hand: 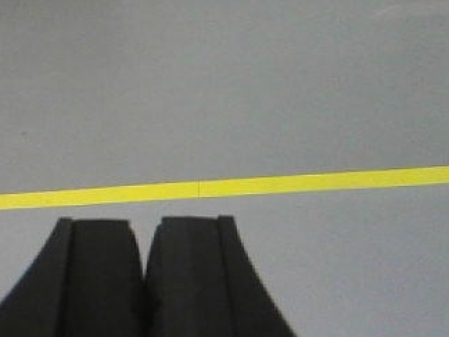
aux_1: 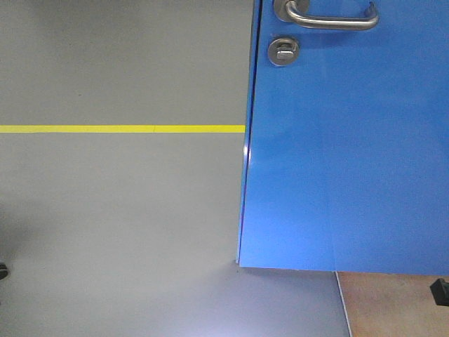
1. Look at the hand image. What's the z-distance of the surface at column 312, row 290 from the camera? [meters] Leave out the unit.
1.27
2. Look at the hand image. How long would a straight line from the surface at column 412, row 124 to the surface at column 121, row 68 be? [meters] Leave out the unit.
0.80
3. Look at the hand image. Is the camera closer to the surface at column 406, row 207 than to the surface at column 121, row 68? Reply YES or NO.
YES
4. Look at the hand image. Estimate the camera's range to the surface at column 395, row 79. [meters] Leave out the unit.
1.80
